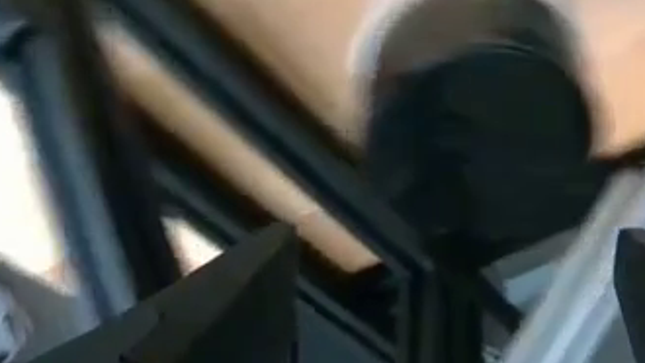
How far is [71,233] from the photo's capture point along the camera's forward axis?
0.159m

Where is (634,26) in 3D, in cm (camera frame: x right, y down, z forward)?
(11.0, -5.5, 21.0)

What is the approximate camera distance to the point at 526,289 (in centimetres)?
27.7

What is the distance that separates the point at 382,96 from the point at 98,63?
9.4 cm

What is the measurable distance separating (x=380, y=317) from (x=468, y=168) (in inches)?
8.07

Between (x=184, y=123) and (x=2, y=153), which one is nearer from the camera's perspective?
(x=184, y=123)

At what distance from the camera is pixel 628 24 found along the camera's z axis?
0.688ft

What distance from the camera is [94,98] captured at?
165 mm

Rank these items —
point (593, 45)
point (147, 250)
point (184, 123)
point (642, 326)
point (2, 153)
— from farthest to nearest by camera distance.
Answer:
1. point (2, 153)
2. point (184, 123)
3. point (593, 45)
4. point (147, 250)
5. point (642, 326)

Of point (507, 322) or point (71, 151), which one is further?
point (507, 322)

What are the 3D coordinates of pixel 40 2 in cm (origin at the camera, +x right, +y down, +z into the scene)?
(-7.1, -4.6, 16.5)

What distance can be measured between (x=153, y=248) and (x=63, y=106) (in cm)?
4.1

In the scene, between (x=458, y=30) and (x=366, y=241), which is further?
(x=366, y=241)

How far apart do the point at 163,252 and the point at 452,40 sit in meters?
0.094

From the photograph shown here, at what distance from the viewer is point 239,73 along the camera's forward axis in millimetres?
222

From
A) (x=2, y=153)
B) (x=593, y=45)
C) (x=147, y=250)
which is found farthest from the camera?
(x=2, y=153)

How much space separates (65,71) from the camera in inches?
6.41

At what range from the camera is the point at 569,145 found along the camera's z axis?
0.109 m

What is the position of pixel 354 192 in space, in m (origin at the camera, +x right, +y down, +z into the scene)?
(0.014, 0.004, 0.254)

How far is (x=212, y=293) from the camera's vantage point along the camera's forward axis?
0.262 feet

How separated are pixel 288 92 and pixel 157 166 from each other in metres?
0.059

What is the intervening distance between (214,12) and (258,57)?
0.023 m

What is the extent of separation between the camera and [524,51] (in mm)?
98
